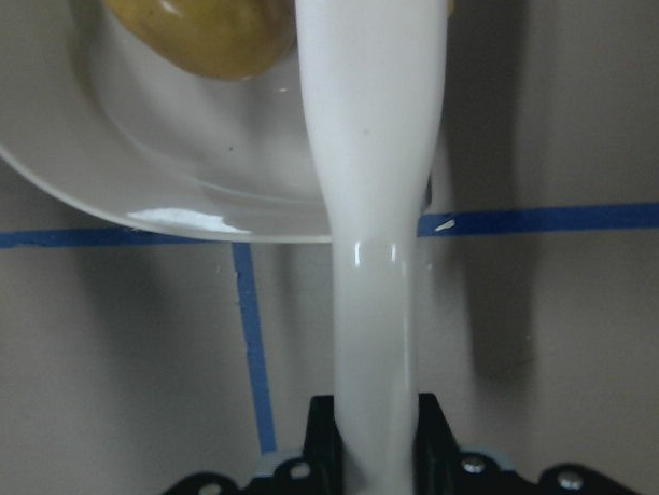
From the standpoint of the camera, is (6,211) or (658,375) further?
(6,211)

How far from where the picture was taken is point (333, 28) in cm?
12.2

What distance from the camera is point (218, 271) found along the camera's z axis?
241 mm

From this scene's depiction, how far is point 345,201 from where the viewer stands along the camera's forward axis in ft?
0.427

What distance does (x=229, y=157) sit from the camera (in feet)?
0.710

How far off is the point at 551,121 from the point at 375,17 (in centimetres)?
9.6

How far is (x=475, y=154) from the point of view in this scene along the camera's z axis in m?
0.196

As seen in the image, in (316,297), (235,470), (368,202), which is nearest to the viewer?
(368,202)

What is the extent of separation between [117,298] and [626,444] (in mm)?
247

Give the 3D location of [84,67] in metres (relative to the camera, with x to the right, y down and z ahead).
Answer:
(-0.109, -0.080, 0.223)

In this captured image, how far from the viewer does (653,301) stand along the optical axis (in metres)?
0.191

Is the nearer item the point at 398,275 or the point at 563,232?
the point at 398,275

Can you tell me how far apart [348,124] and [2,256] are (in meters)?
0.242

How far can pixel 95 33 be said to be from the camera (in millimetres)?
221

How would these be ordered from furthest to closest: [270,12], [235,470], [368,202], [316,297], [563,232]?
[235,470]
[316,297]
[563,232]
[270,12]
[368,202]

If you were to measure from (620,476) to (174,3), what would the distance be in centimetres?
25.2

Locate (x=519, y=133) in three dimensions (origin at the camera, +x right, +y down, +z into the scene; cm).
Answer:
(7.2, -4.3, 18.9)

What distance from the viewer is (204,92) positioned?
0.706 ft

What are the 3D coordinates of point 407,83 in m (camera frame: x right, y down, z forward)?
(0.020, -0.041, 0.125)

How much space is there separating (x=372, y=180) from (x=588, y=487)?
82mm

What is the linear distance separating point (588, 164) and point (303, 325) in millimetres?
138

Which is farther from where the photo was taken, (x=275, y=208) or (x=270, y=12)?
(x=275, y=208)

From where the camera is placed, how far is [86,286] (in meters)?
0.266
